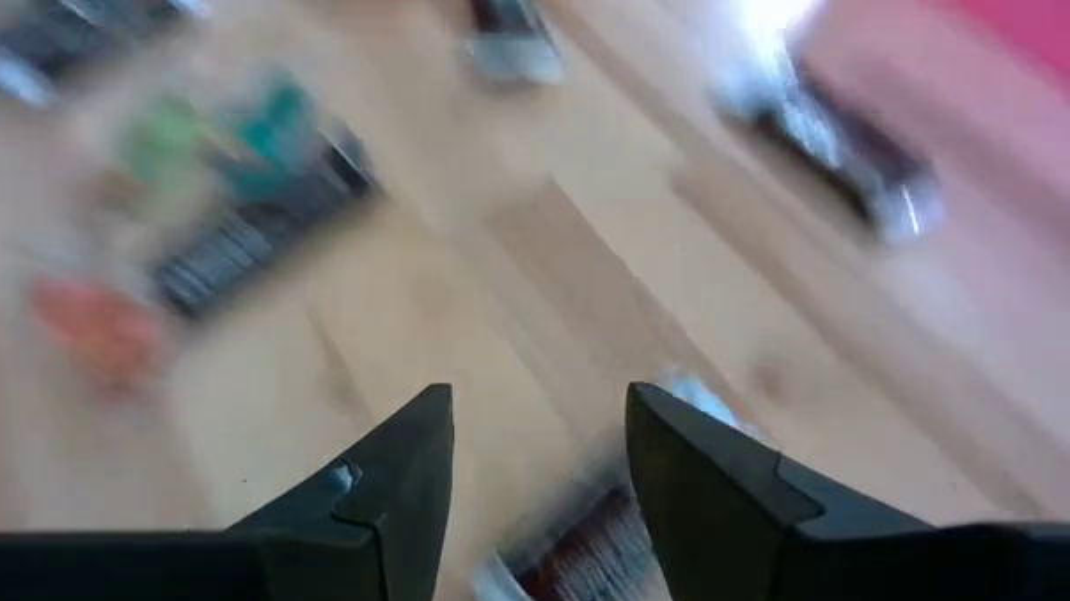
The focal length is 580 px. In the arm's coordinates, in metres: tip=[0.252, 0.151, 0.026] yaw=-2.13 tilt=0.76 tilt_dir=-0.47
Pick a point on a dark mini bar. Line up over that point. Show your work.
Dark mini bar: at (577, 545)
Where the gripper would land: (553, 452)
Gap right in the image ≈ 0.005 m
Gap up in the image ≈ -0.023 m
Image right, in the arm's axes = (cos(yaw), sin(yaw)) = (cos(-2.13), sin(-2.13)) = (-0.531, -0.848)
Image up, in the arm's axes = (-sin(yaw), cos(yaw)) = (0.848, -0.531)
Move = gap right · image right + gap up · image up = 0.005 · (-0.531, -0.848) + (-0.023) · (0.848, -0.531) = (-0.022, 0.008) m
Target = tip + move = (0.252, 0.151) + (-0.022, 0.008) = (0.230, 0.159) m
Length of the move = √((-0.022)² + 0.008²) = 0.023 m
Lined up before moving (within 0.02 m)? 0.023 ≥ 0.02, so no
